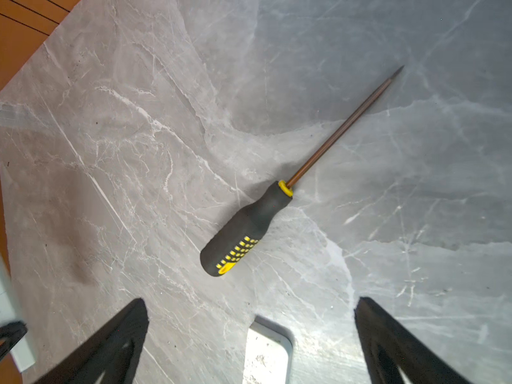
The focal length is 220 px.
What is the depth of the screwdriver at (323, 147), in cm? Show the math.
True span ~ 19.0 cm
Opposite edges: (205, 271), (400, 67)
Span in pixels = sqrt((400 - 205)**2 + (271 - 67)**2) = 282 px
Depth = focal length * true span / span in pixels = 220 * 19.0 / 282 = 14.8 cm
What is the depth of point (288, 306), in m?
0.17
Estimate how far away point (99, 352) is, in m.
0.07
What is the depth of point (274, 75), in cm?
17.1
